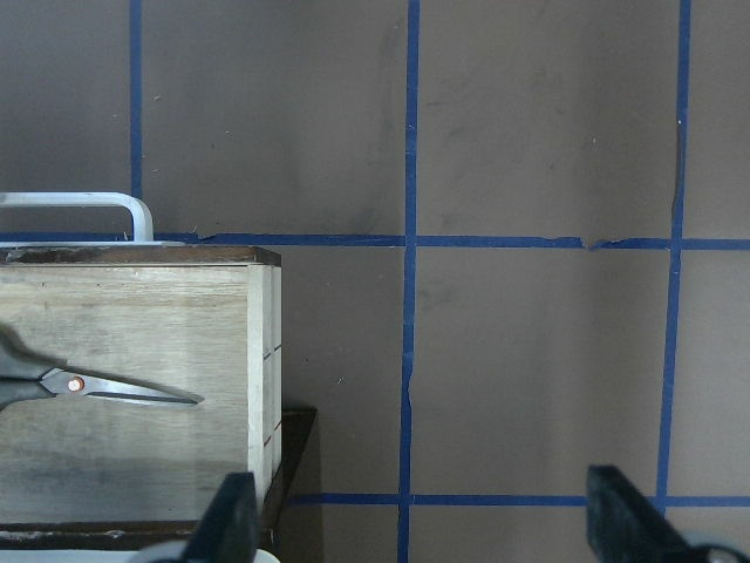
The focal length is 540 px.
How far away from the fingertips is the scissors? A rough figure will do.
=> Around 32 cm.
